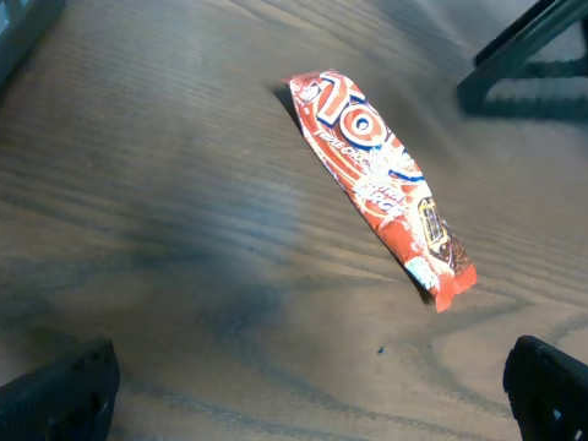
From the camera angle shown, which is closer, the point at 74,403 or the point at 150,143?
the point at 74,403

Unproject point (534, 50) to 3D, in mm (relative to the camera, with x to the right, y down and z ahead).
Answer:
(94, -66, 152)

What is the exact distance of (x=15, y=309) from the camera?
0.521 feet

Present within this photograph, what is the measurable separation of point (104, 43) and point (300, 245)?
157 millimetres

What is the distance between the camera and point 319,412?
0.19 meters

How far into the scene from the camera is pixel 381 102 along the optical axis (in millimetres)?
292

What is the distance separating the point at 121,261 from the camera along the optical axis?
181 mm

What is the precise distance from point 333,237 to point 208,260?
7.3 cm

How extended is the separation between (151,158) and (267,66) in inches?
4.16

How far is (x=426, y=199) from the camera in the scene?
0.23m

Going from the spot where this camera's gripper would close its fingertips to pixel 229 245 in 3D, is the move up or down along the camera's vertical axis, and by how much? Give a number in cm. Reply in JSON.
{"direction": "up", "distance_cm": 2.1}

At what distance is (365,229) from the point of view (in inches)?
9.45

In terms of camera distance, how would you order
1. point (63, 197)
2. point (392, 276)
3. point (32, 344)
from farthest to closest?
point (392, 276) → point (63, 197) → point (32, 344)

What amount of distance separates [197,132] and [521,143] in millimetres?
279

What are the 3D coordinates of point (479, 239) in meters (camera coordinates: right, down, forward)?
(0.130, 0.013, 0.275)

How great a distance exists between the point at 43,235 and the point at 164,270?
0.05 m

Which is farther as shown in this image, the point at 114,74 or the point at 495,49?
the point at 114,74

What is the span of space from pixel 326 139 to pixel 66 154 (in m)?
0.14

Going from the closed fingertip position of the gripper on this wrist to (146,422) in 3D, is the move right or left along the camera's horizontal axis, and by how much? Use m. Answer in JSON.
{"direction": "left", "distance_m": 0.061}

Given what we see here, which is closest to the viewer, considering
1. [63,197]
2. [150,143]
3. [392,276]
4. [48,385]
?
[48,385]

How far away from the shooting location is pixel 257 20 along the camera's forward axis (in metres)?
0.28

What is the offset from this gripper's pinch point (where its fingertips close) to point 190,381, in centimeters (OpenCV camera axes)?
(-4.6, 3.6, 7.7)

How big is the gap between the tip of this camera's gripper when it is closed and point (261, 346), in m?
0.10

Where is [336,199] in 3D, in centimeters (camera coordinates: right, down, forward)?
(2.6, -1.3, 24.0)

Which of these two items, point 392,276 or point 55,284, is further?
point 392,276

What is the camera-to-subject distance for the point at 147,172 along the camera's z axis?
0.20 metres

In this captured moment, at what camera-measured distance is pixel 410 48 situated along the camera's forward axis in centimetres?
33.4
